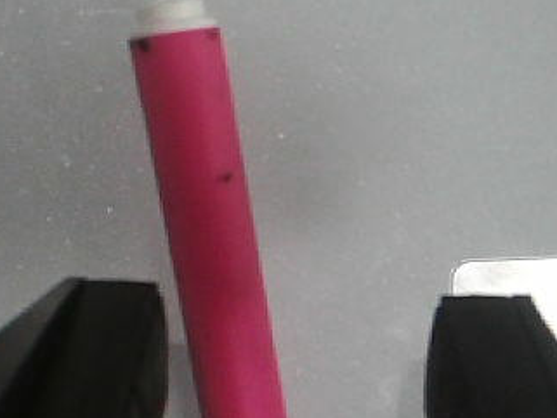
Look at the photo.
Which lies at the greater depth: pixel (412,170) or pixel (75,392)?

Pixel (412,170), by depth.

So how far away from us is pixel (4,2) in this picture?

14.9 cm, roughly.

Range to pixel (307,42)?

Somewhere near 15.5 cm.

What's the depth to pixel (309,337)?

It's 16.5 cm away.

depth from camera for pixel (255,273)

15.1 cm.

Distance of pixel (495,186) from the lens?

Looks like 16.2 cm.

